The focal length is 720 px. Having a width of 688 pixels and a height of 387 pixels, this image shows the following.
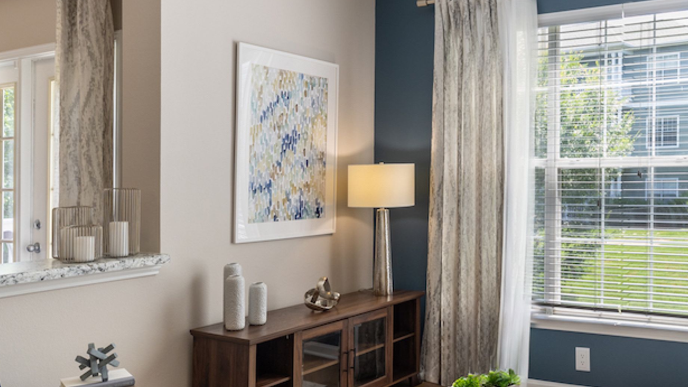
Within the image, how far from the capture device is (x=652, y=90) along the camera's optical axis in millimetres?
3797

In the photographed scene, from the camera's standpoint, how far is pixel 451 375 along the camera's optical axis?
14.6 ft

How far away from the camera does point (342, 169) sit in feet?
15.5

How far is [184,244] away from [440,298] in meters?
1.64

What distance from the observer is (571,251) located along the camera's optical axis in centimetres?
412

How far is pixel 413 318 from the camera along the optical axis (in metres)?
4.56

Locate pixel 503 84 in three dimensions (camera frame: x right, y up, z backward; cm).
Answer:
(96, 65, -419)

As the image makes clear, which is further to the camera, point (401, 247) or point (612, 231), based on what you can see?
point (401, 247)

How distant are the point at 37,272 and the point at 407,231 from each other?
2.40 m

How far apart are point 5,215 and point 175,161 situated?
6.13 ft

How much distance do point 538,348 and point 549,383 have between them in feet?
0.69

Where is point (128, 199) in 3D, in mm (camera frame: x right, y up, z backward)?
(-990, -19, -3552)

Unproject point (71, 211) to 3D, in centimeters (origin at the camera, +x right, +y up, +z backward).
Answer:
(-120, -7, -344)

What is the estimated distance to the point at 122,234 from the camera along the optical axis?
3464mm

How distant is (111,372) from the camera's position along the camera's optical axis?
9.78ft

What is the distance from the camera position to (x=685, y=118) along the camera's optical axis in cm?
369

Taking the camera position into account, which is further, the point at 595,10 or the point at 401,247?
the point at 401,247

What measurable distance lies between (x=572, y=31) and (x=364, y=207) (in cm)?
164

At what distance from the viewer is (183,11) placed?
3.61m

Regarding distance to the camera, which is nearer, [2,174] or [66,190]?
[66,190]

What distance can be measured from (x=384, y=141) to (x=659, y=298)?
2.03 m
